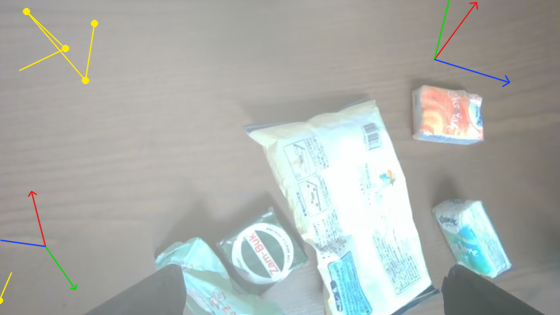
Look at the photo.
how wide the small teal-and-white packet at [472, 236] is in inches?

around 2.0 inches

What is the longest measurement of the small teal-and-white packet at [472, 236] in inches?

around 3.2 inches

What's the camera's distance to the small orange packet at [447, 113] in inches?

around 12.4 inches

